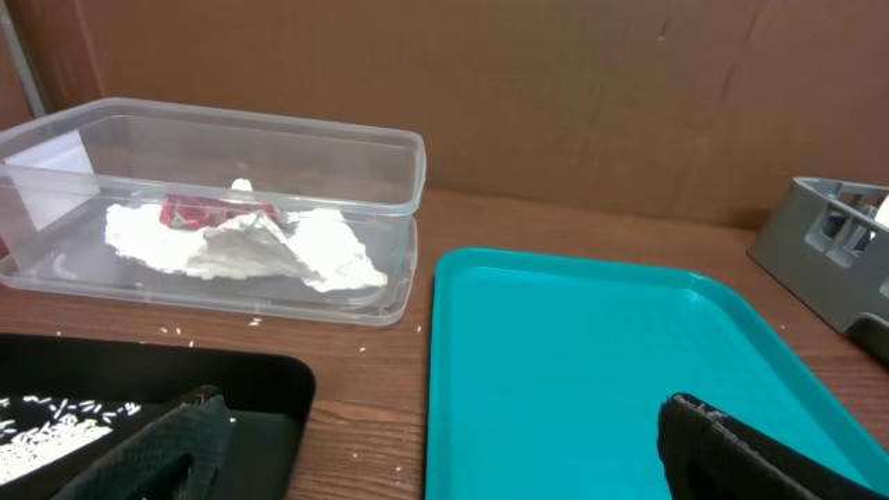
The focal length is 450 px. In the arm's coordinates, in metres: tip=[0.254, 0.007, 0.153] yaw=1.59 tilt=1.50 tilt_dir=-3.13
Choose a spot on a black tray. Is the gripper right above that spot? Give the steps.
Black tray: pixel (109, 372)
Spot straight below the gripper: below the picture
Gap right in the picture: about -0.180 m
Gap up in the picture: about 0.125 m
Picture right, in the arm's axes = (cos(yaw), sin(yaw)) = (cos(1.59), sin(1.59)) = (-0.019, 1.000)
Picture up, in the arm's axes = (-sin(yaw), cos(yaw)) = (-1.000, -0.019)
Move = gap right * picture right + gap up * picture up = -0.180 * (-0.019, 1.000) + 0.125 * (-1.000, -0.019) = (-0.122, -0.182) m
Goal = tip + move = (0.254, 0.007) + (-0.122, -0.182) = (0.132, -0.175) m
Length of the move = sqrt((-0.122)^2 + (-0.182)^2) = 0.219 m
Lined up (within 0.02 m)? 0.219 >= 0.02, so no
